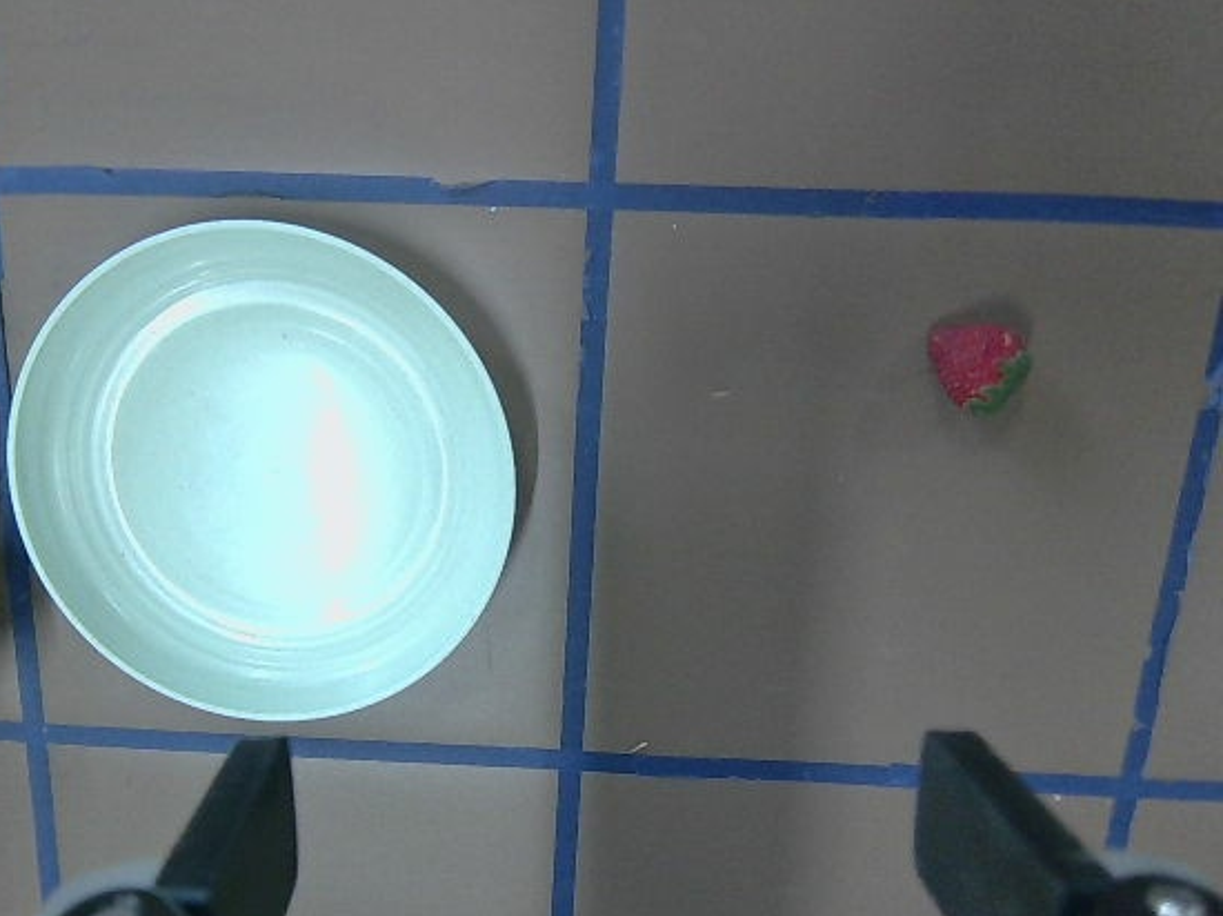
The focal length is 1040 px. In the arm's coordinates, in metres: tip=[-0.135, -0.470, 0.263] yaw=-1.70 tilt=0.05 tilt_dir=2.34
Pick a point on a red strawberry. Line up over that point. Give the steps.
Red strawberry: at (983, 363)
Going straight down, the gripper lands at: (594, 443)
Gap right in the image ≈ 0.138 m
Gap up in the image ≈ 0.033 m
Image right, in the arm's axes = (cos(yaw), sin(yaw)) = (cos(-1.70), sin(-1.70)) = (-0.129, -0.992)
Image up, in the arm's axes = (-sin(yaw), cos(yaw)) = (0.992, -0.129)
Move = gap right × image right + gap up × image up = 0.138 × (-0.129, -0.992) + 0.033 × (0.992, -0.129) = (0.015, -0.141) m
New position = tip + move = (-0.135, -0.470) + (0.015, -0.141) = (-0.120, -0.611) m
Length of the move = √(0.015² + (-0.141)²) = 0.142 m
Lined up already (within 0.02 m)? 0.142 ≥ 0.02, so no
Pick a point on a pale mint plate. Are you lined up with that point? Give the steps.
Pale mint plate: at (261, 481)
Going straight down, the gripper lands at: (594, 443)
Gap right in the image ≈ -0.133 m
Gap up in the image ≈ -0.012 m
Image right, in the arm's axes = (cos(yaw), sin(yaw)) = (cos(-1.70), sin(-1.70)) = (-0.129, -0.992)
Image up, in the arm's axes = (-sin(yaw), cos(yaw)) = (0.992, -0.129)
Move = gap right × image right + gap up × image up = -0.133 × (-0.129, -0.992) + (-0.012) × (0.992, -0.129) = (0.005, 0.133) m
New position = tip + move = (-0.135, -0.470) + (0.005, 0.133) = (-0.130, -0.337) m
Length of the move = √(0.005² + 0.133²) = 0.133 m
Lined up (within 0.02 m)? 0.133 ≥ 0.02, so no
